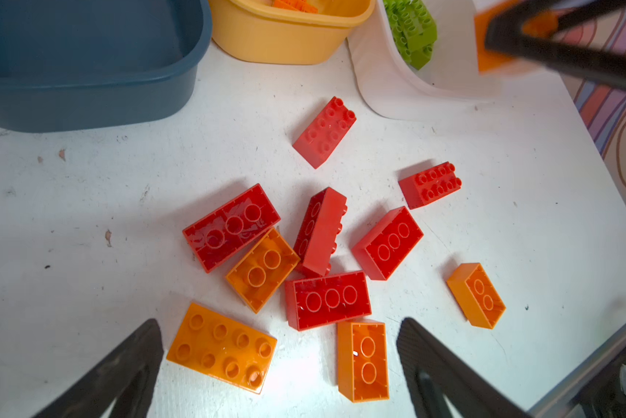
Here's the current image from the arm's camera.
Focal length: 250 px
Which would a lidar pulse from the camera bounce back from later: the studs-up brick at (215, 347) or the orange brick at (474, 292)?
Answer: the orange brick
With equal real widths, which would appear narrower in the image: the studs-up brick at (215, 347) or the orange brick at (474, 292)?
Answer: the orange brick
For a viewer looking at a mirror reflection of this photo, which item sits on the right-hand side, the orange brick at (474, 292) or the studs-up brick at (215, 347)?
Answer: the studs-up brick
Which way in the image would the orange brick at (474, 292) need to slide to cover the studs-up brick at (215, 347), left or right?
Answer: left
